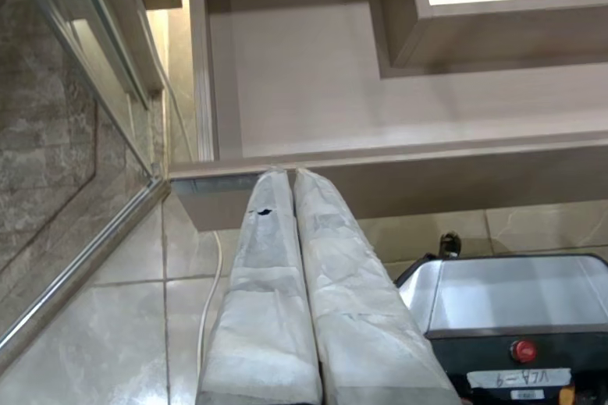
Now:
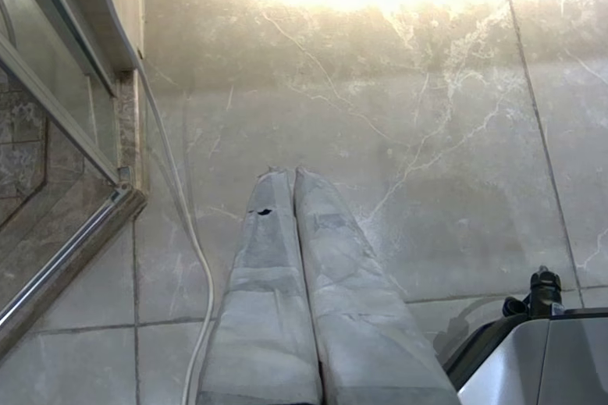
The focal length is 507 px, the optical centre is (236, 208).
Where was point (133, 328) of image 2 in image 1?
[163, 282]
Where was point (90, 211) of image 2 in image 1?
[131, 196]
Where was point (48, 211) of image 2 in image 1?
[98, 195]
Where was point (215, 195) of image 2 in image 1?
hidden
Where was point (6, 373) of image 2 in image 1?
[69, 314]
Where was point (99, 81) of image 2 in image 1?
[138, 98]
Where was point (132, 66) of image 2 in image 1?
[161, 87]
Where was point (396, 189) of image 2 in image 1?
hidden
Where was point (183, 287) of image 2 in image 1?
[199, 252]
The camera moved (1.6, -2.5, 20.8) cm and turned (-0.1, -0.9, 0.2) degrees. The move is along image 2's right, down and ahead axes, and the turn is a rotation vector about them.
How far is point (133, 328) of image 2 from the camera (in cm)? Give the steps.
Same point in image 1: (163, 282)
Lens distortion: small
Corrected for the turn = (163, 282) rotated by (0.1, 0.9, -0.2) degrees = (171, 281)
Disparity in y = 281 − 328 = -47 px
Pixels from centre = 281 − 208 = 73 px
Depth = (focal length × move down − pixels from centre × move ahead) ÷ disparity = (507 × (-2.5) − 73 × 20.8) ÷ (-47) = (-1267.5 − 1518.4) ÷ (-47) = -2785.9 ÷ (-47) = 59.3 cm
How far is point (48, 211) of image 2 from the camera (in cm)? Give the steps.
Same point in image 1: (98, 195)
Lens distortion: small
Corrected for the turn = (98, 195) rotated by (0.1, 0.9, -0.2) degrees = (106, 195)
Disparity in x = 106 − 48 = 58 px
Pixels from centre = 106 − 236 = -130 px
Depth = (focal length × move right − pixels from centre × move ahead) ÷ disparity = (507 × 1.6 − (-130) × 20.8) ÷ 58 = (811.2 − (-2704)) ÷ 58 = 3515.2 ÷ 58 = 60.6 cm
